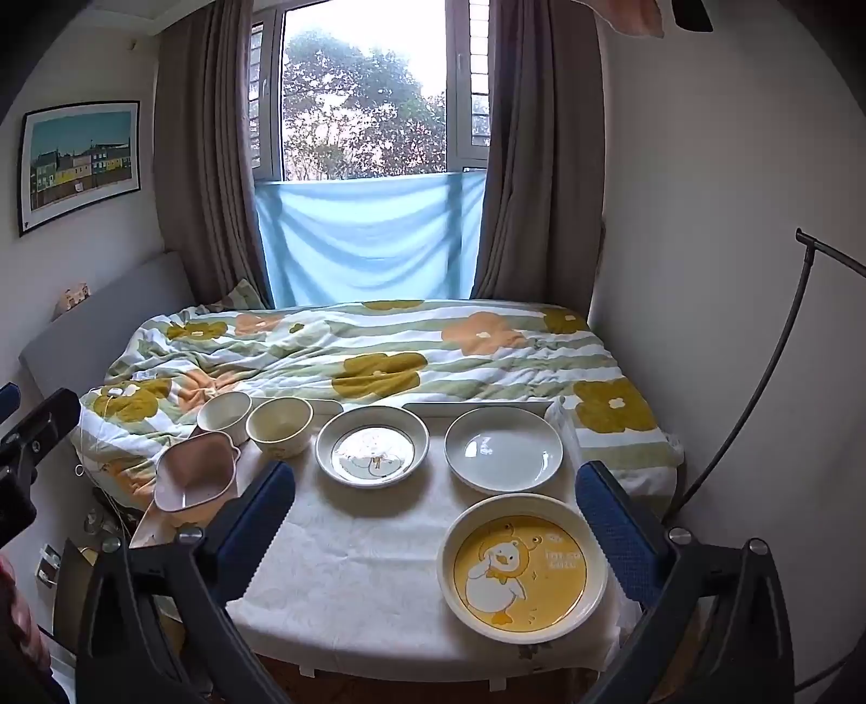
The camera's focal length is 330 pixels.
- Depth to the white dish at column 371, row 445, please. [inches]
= 19.7
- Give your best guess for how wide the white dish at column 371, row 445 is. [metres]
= 0.172
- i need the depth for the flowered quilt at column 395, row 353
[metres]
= 1.071
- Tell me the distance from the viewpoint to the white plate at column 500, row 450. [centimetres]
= 48.7
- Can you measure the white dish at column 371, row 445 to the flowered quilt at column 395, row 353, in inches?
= 23.4
